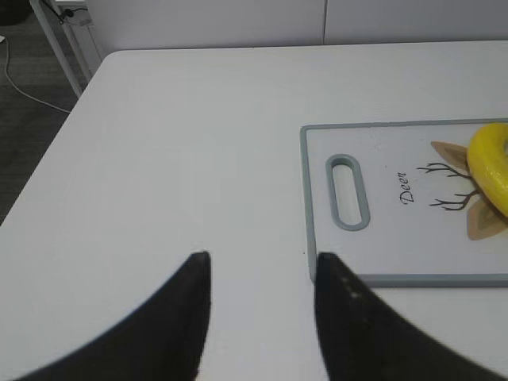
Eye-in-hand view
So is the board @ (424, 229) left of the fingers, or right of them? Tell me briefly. Going by the photo, right.
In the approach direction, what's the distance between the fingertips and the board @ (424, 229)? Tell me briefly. The board @ (424, 229): 25.9 centimetres.
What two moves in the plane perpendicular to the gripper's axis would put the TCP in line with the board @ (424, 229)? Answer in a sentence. Move the gripper 16.9 centimetres right and 11.9 centimetres down.
